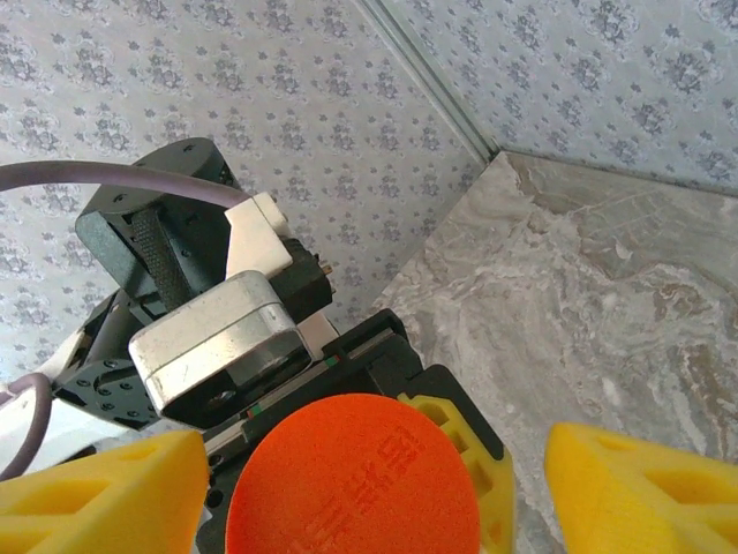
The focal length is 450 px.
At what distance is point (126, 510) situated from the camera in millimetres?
64

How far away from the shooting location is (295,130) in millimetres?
735

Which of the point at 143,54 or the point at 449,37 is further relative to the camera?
the point at 449,37

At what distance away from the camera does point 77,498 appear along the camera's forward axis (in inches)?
2.82

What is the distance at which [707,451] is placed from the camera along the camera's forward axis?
38.8cm

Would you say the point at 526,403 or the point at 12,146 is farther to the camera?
the point at 12,146

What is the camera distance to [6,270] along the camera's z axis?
640mm

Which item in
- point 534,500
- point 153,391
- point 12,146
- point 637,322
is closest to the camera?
point 153,391

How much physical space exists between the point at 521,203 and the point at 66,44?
0.676m

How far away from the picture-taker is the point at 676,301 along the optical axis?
18.64 inches

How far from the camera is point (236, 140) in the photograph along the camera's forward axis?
2.309 feet

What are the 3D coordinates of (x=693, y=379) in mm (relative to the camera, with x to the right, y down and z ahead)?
(308, 97, 425)

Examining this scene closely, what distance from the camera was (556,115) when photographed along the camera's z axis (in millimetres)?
633

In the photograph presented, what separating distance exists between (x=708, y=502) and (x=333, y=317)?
83.7 cm

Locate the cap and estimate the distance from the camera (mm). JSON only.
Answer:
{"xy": [352, 476], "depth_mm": 90}

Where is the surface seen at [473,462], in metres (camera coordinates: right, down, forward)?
(0.034, 0.061, 0.149)

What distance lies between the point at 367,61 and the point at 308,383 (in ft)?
2.272

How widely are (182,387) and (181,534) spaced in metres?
0.040
